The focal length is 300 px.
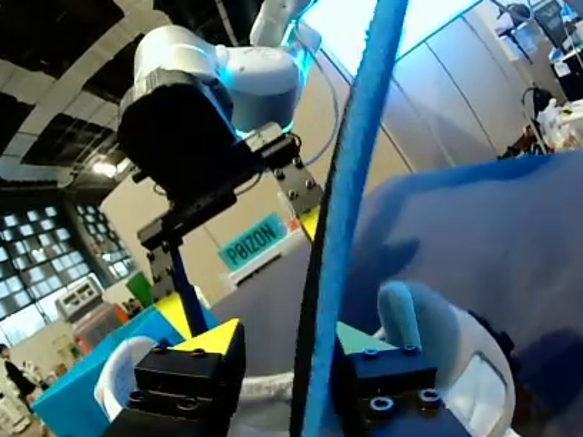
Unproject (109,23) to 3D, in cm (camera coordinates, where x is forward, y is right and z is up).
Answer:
(415.9, -353.7, 375.8)

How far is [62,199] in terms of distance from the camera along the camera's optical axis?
7032 millimetres

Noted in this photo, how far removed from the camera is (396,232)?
0.51 m

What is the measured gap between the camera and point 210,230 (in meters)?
2.42

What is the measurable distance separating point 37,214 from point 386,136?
347.06 inches

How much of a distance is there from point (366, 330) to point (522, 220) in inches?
8.43

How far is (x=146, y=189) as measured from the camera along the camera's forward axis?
2408 millimetres

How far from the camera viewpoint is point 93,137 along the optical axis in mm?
6551

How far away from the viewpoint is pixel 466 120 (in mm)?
2076

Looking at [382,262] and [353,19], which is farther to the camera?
[353,19]

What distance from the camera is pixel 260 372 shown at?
14.58 inches

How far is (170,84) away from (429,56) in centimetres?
250.3

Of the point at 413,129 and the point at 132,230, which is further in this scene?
the point at 132,230

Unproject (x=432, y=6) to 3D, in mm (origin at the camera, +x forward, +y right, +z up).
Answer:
(1355, 868, 1279)

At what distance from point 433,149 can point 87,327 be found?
3888 mm

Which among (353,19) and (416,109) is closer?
(353,19)

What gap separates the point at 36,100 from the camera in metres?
4.24
